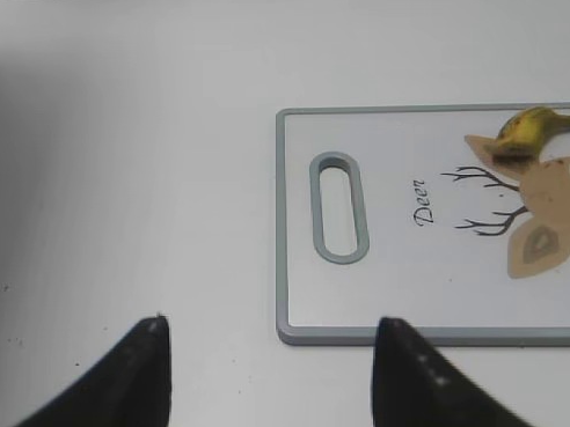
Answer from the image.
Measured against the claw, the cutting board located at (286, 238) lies right.
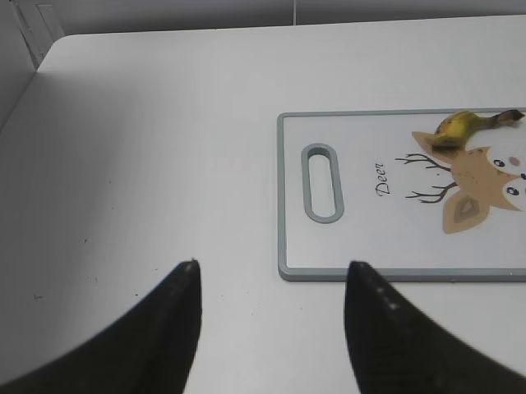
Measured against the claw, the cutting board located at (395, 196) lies right.
